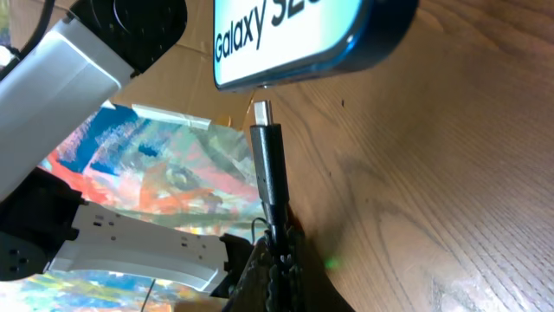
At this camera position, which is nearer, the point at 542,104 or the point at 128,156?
the point at 542,104

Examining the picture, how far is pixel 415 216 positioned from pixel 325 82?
301mm

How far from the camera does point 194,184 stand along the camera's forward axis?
1039mm

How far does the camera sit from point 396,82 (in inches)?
14.86

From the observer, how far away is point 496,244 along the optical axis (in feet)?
0.81

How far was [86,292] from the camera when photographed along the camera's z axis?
1.23m

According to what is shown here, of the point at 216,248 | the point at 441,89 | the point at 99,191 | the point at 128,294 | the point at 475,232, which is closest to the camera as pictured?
the point at 475,232

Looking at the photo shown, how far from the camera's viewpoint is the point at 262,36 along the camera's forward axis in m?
0.06

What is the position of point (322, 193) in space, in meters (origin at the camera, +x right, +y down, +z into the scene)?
(0.083, 0.067, 0.484)

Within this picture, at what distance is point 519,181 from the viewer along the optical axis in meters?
0.24

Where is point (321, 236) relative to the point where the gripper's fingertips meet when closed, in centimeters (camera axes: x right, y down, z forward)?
(7.9, 10.1, 37.2)

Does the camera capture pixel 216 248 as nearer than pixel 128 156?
Yes

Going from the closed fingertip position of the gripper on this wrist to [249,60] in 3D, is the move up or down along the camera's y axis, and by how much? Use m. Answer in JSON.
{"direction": "up", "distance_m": 0.058}

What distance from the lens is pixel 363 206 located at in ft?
1.29

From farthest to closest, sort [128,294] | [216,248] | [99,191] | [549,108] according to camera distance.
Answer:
[128,294] → [99,191] → [216,248] → [549,108]

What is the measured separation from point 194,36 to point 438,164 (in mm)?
670

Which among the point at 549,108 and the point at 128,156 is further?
the point at 128,156

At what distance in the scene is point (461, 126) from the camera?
289mm

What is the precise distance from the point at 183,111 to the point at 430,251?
75.3 cm

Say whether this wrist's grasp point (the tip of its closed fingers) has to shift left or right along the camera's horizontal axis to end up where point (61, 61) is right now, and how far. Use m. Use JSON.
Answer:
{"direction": "left", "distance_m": 0.142}

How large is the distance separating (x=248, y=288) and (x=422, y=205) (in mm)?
306

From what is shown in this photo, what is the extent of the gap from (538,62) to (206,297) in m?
0.44

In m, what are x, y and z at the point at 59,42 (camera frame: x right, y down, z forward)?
(-0.139, -0.072, 0.180)

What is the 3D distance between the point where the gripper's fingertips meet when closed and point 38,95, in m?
0.20

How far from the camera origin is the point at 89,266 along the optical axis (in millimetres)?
289

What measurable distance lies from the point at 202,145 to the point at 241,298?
93.0 centimetres

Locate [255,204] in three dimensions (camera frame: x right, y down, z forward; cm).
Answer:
(-7.7, 20.9, 116.8)
